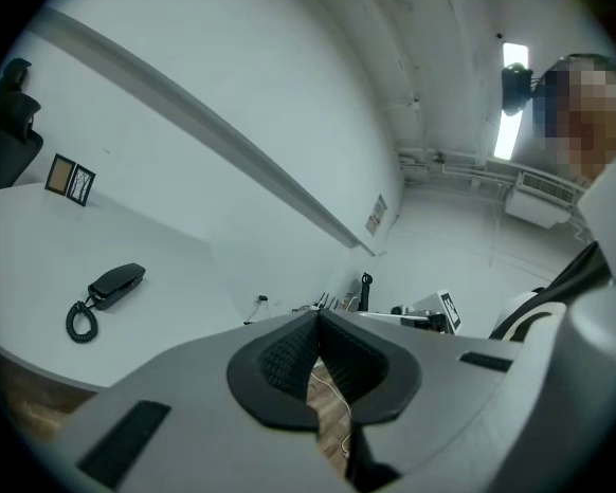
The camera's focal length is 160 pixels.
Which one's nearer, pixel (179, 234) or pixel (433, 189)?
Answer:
pixel (179, 234)
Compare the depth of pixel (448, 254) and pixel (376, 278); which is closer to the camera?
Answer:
pixel (448, 254)
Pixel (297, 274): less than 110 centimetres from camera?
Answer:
No
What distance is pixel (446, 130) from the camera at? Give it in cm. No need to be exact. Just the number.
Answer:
125
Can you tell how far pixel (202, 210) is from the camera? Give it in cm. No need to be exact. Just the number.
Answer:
91
